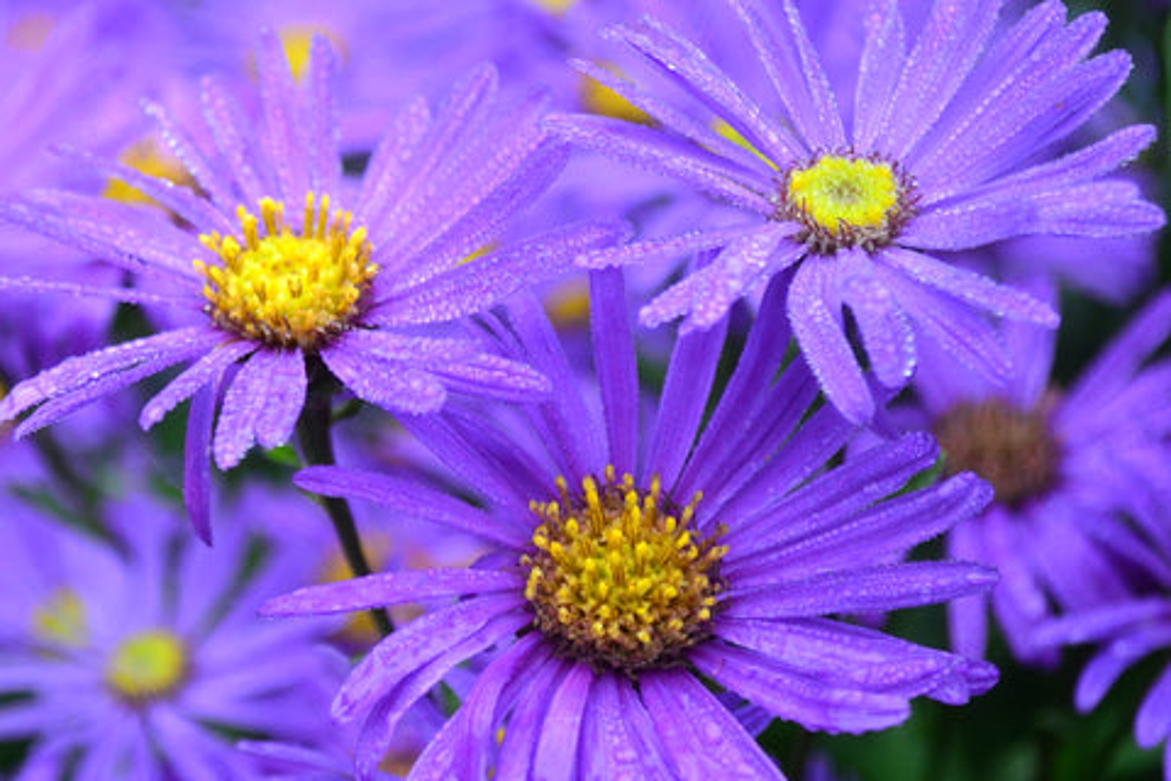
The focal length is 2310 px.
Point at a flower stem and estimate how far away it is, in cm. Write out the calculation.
Position in the image: (325, 457)
Endpoints: (311, 367), (379, 633)
Size in the image = sqrt((379 - 311)**2 + (633 - 367)**2) = 275 px
Physical size ~ 1.9 cm
Distance = focal length * physical size / size in the image = 2310 * 1.9 / 275 = 16.0 cm
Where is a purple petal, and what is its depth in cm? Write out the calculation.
Position in the image: (864, 589)
Endpoints: (723, 608), (996, 577)
Size in the image = sqrt((996 - 723)**2 + (608 - 577)**2) = 275 px
Physical size ~ 1.7 cm
Distance = focal length * physical size / size in the image = 2310 * 1.7 / 275 = 14.3 cm
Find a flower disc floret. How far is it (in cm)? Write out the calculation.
Position in the image: (620, 574)
Endpoints: (533, 503), (698, 640)
Size in the image = sqrt((698 - 533)**2 + (640 - 503)**2) = 214 px
Physical size ~ 1.4 cm
Distance = focal length * physical size / size in the image = 2310 * 1.4 / 214 = 15.1 cm
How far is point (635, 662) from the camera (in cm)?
15.0
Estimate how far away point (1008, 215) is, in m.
0.139
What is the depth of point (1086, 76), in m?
0.145
